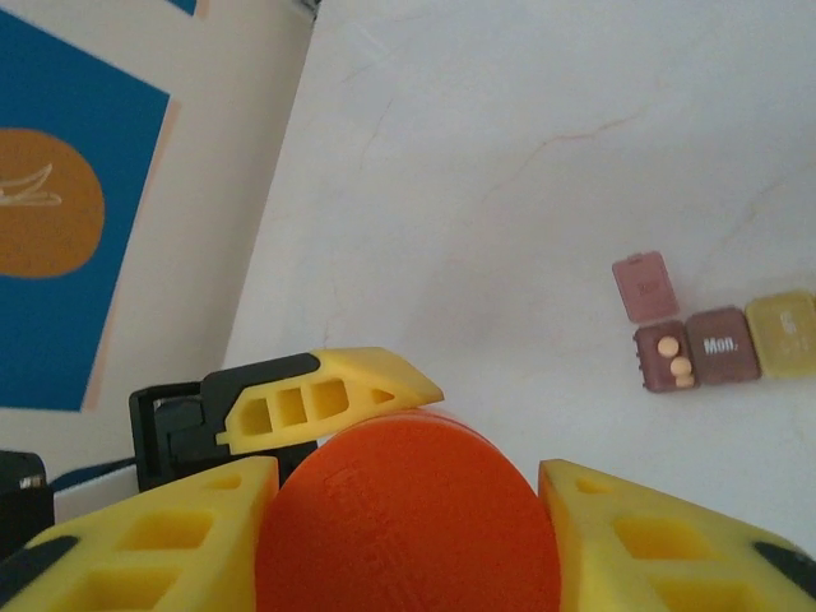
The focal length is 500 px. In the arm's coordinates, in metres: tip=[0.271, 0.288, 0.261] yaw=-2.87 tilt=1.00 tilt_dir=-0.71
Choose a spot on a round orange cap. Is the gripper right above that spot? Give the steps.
Round orange cap: at (408, 497)
Going straight down, the gripper lands at: (412, 485)
Gap right in the image ≈ 0.009 m
Gap up in the image ≈ -0.001 m
Image right, in the arm's axes = (cos(yaw), sin(yaw)) = (cos(-2.87), sin(-2.87)) = (-0.963, -0.268)
Image up, in the arm's axes = (-sin(yaw), cos(yaw)) = (0.268, -0.963)
Move = gap right × image right + gap up × image up = 0.009 × (-0.963, -0.268) + (-0.001) × (0.268, -0.963) = (-0.009, -0.001) m
Goal = tip + move = (0.271, 0.288) + (-0.009, -0.001) = (0.262, 0.287) m
Distance to move = √((-0.009)² + (-0.001)²) = 0.009 m
Lined up (within 0.02 m)? 0.009 < 0.02, so yes
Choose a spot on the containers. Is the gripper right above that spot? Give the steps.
Containers: at (721, 344)
Going straight down, the gripper lands at: (412, 485)
Gap right in the image ≈ 0.021 m
Gap up in the image ≈ 0.066 m
Image right, in the arm's axes = (cos(yaw), sin(yaw)) = (cos(-2.87), sin(-2.87)) = (-0.963, -0.268)
Image up, in the arm's axes = (-sin(yaw), cos(yaw)) = (0.268, -0.963)
Move = gap right × image right + gap up × image up = 0.021 × (-0.963, -0.268) + 0.066 × (0.268, -0.963) = (-0.003, -0.069) m
Goal = tip + move = (0.271, 0.288) + (-0.003, -0.069) = (0.268, 0.219) m
Distance to move = √((-0.003)² + (-0.069)²) = 0.069 m
Lined up (within 0.02 m)? 0.069 ≥ 0.02, so no
